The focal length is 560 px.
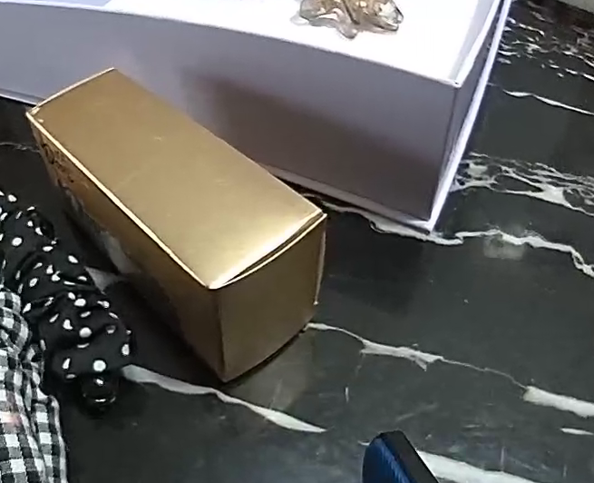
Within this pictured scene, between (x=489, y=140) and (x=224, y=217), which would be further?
(x=489, y=140)

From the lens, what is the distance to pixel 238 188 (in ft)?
0.463

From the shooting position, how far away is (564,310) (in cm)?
17.4

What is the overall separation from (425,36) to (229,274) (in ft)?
0.677

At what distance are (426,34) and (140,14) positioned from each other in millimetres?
159

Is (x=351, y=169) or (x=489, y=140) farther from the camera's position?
(x=489, y=140)

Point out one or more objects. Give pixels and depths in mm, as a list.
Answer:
- scrunchies (28, 290): 147 mm

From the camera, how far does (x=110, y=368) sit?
0.141m

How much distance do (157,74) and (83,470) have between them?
0.463 ft

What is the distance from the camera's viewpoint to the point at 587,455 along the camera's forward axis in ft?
0.466

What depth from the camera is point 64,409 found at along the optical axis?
0.490 feet

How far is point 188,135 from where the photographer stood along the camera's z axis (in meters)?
0.155

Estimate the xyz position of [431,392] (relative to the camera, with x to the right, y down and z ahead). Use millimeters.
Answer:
(40, 43, 156)

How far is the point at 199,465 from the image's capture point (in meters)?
0.141

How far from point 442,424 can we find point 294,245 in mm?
68

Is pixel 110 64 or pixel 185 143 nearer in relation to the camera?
pixel 185 143

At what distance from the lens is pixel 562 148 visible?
0.226 meters

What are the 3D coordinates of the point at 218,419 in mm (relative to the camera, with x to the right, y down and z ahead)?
(-21, 50, 150)
